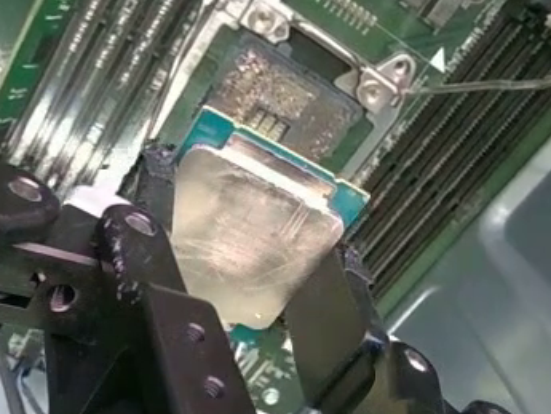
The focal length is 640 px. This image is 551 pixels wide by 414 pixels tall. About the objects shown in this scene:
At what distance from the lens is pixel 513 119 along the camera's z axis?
242 mm

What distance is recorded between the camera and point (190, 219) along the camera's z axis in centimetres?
14.3

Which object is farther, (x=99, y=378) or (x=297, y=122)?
(x=297, y=122)

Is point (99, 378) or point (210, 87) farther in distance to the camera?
point (210, 87)

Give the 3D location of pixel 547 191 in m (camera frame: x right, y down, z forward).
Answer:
(0.097, -0.005, 0.242)

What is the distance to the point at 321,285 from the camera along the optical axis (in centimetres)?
14.8

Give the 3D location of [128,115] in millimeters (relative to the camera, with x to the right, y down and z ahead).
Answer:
(-53, -32, 226)

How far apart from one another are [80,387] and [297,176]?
7.2 cm

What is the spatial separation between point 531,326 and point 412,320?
5.9 centimetres

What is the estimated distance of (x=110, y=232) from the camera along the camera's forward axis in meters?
0.10

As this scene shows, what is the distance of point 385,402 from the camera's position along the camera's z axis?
0.346ft

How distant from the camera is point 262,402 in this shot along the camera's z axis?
11.35 inches

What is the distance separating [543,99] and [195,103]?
12.3cm

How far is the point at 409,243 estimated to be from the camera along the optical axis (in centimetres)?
25.9

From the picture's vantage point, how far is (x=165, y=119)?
22.8 centimetres

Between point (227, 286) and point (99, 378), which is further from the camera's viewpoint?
point (227, 286)

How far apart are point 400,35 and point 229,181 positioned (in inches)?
4.45
